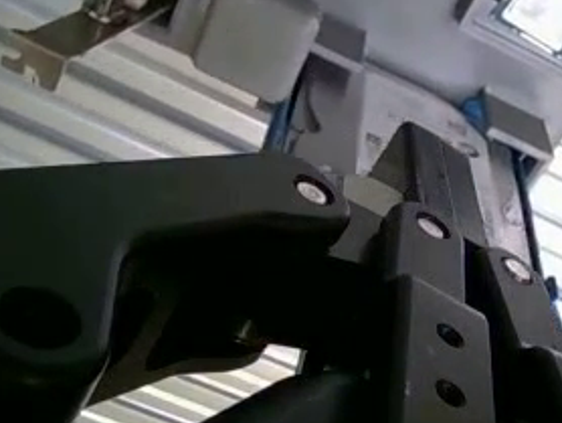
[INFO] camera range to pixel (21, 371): 6.7 centimetres.
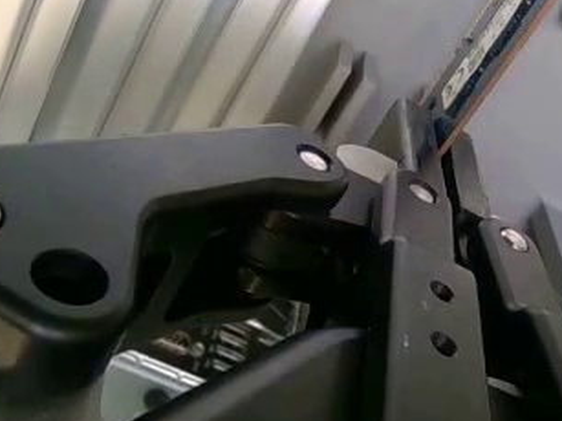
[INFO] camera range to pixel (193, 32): 27.4 centimetres.
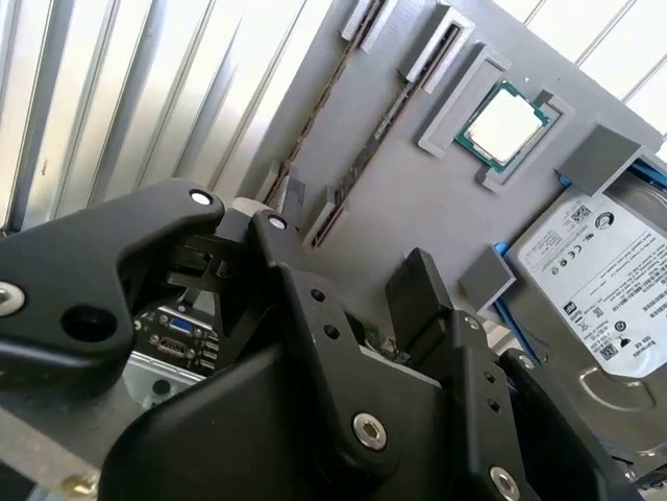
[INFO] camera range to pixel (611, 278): 20.1 centimetres.
